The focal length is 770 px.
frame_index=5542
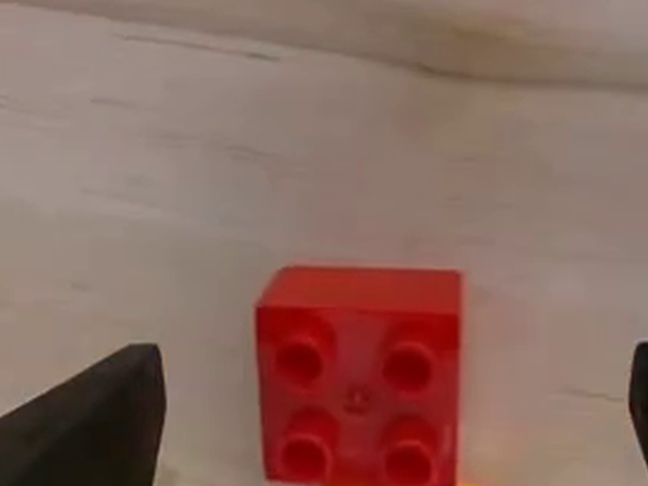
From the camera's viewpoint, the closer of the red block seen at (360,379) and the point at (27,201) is the red block seen at (360,379).
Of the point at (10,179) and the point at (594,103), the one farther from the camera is the point at (10,179).
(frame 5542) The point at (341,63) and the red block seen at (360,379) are 5 cm apart.
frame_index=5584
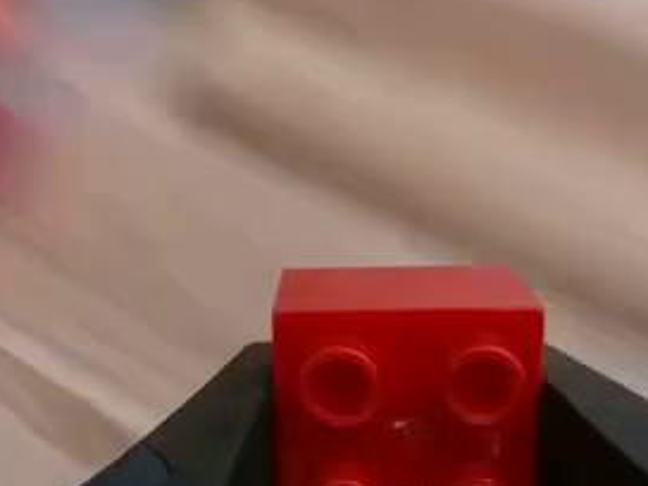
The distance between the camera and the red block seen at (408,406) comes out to 9 cm.
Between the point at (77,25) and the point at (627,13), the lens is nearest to the point at (627,13).
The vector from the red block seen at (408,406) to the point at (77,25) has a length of 22 cm.
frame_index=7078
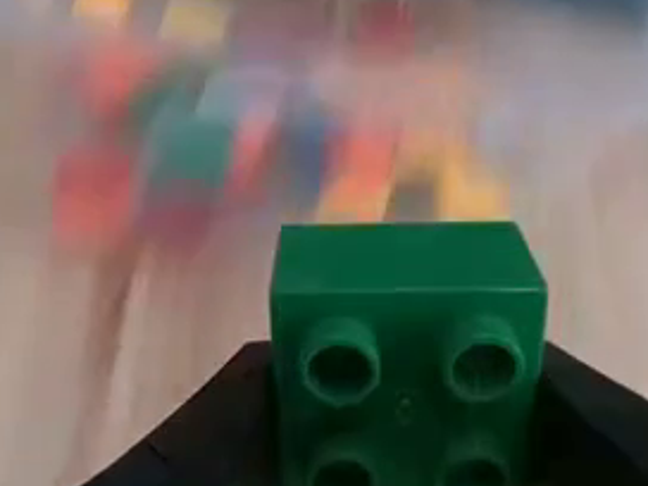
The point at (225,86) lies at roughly 40 cm from the camera.
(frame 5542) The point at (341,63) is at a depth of 12 cm.
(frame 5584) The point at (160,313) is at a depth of 23 cm.
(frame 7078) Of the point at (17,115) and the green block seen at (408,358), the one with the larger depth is the point at (17,115).
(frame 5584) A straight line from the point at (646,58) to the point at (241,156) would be 12 cm long.
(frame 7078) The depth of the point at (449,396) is 9 cm.
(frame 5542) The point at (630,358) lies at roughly 13 cm from the camera.
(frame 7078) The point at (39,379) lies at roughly 30 cm from the camera.
